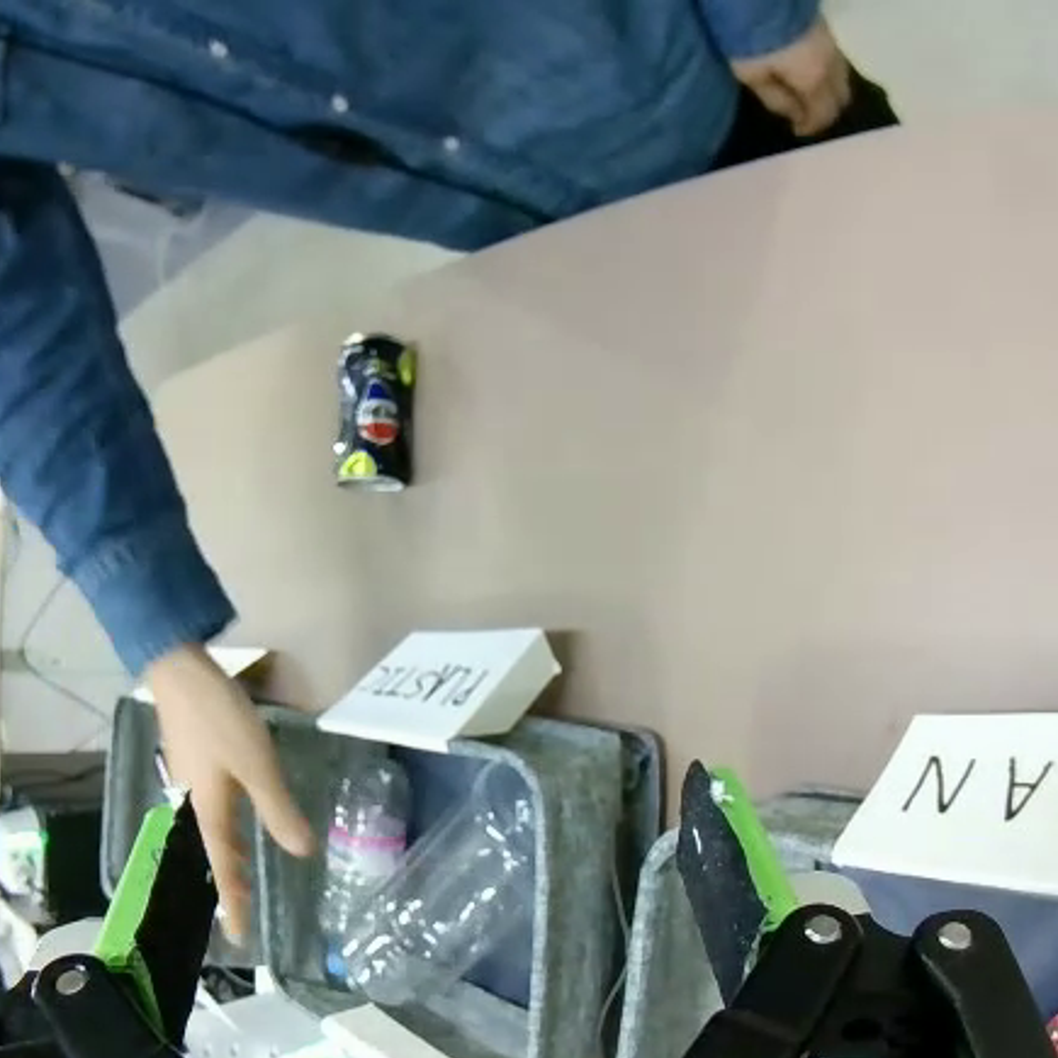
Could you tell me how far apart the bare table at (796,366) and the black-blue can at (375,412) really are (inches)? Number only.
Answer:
12.3
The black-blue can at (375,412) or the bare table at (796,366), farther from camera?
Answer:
black-blue can
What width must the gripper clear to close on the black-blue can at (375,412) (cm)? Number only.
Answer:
5.4
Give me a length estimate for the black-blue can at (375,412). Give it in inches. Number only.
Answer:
4.5
